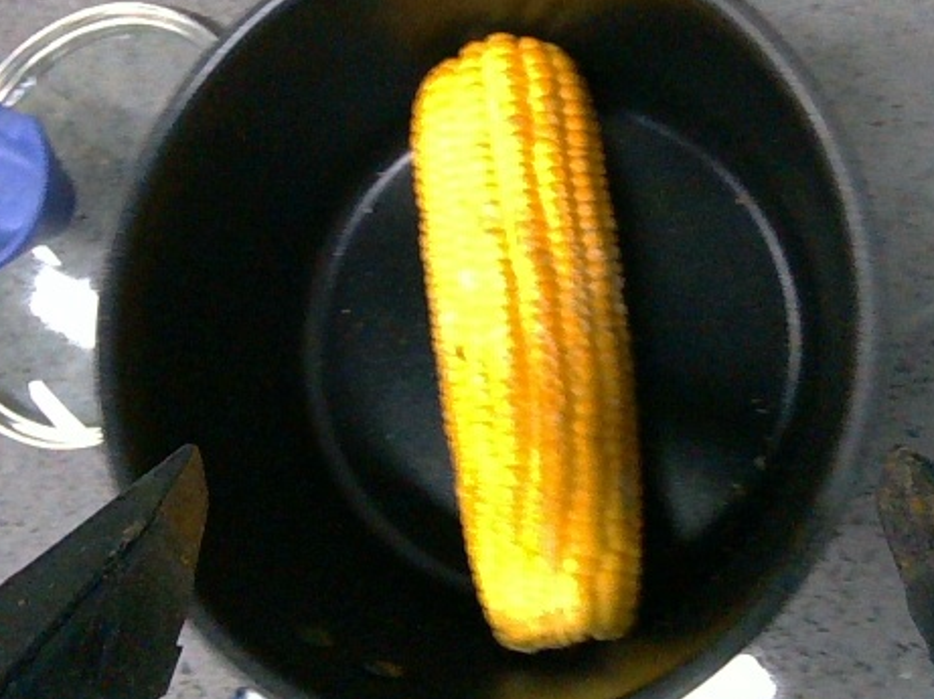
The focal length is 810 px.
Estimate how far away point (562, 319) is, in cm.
19.5
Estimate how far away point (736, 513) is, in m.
0.211
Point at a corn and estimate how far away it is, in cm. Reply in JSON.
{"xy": [513, 203], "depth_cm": 20.0}
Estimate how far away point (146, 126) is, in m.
0.314
